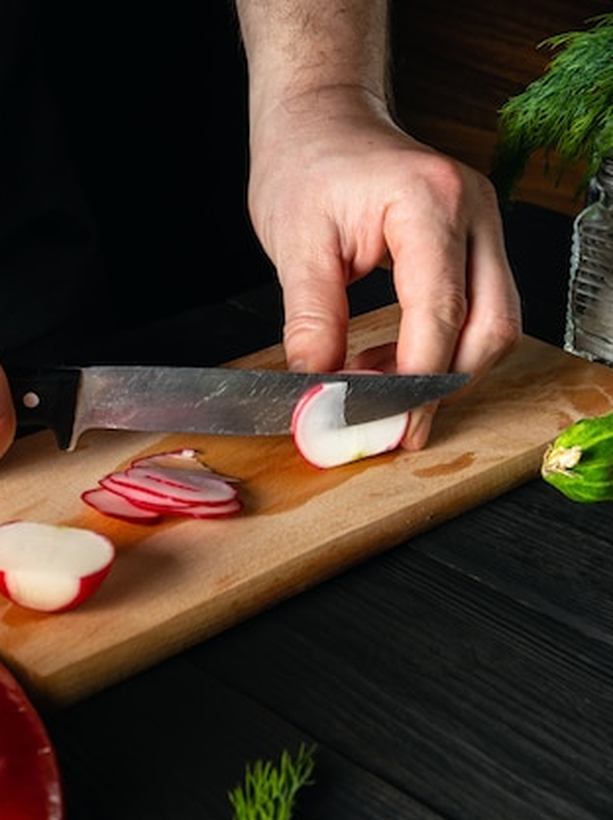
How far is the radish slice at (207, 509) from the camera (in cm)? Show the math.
Endpoints: (175, 515), (242, 505)
Physical span ~ 2.3 cm
Span in the image = sqrt((242 - 175)**2 + (515 - 505)**2) = 68 px
Focal length ~ 2680 px
Depth = focal length * physical span / span in the image = 2680 * 2.3 / 68 = 90.6 cm
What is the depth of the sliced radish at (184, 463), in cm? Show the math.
Endpoints: (130, 463), (239, 481)
Physical span ~ 4.0 cm
Span in the image = sqrt((239 - 130)**2 + (481 - 463)**2) = 110 px
Depth = focal length * physical span / span in the image = 2680 * 4.0 / 110 = 97.5 cm
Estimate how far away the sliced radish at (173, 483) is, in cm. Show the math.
Endpoints: (114, 473), (236, 498)
Physical span ~ 4.3 cm
Span in the image = sqrt((236 - 114)**2 + (498 - 473)**2) = 125 px
Depth = focal length * physical span / span in the image = 2680 * 4.3 / 125 = 92.2 cm
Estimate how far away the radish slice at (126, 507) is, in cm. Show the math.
Endpoints: (84, 491), (155, 523)
Physical span ~ 2.7 cm
Span in the image = sqrt((155 - 84)**2 + (523 - 491)**2) = 78 px
Depth = focal length * physical span / span in the image = 2680 * 2.7 / 78 = 92.8 cm
